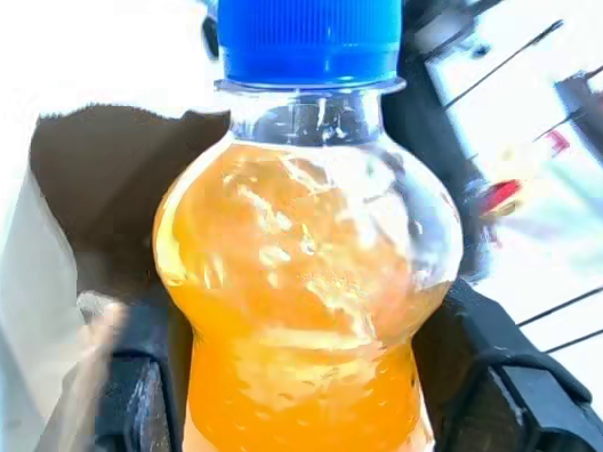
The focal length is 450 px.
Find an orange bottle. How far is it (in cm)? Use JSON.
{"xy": [308, 240], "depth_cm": 6.8}
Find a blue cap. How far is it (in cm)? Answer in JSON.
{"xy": [319, 32], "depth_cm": 5.9}
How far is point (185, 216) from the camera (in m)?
0.074
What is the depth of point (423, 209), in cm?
7.0
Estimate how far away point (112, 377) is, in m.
0.063
